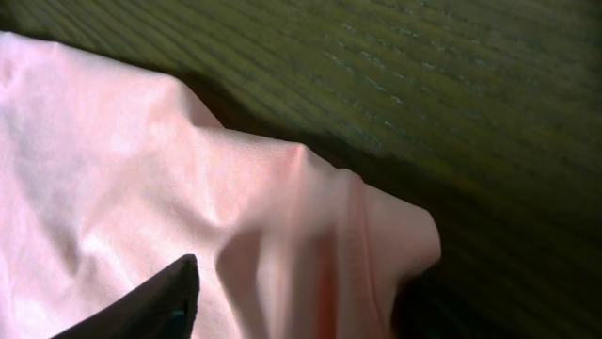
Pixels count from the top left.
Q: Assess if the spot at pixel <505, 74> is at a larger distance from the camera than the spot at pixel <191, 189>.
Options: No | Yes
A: No
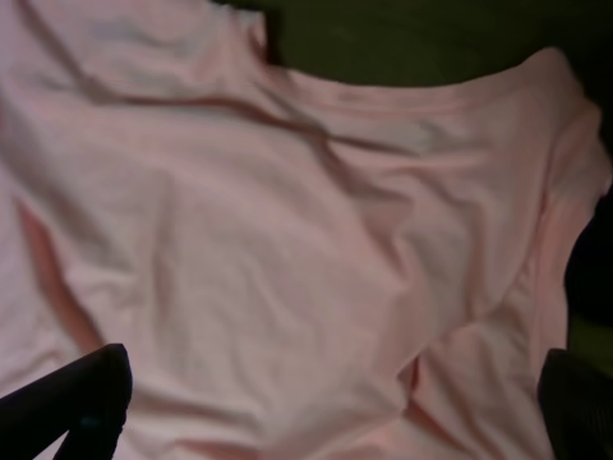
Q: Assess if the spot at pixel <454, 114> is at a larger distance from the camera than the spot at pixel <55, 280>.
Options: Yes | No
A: No
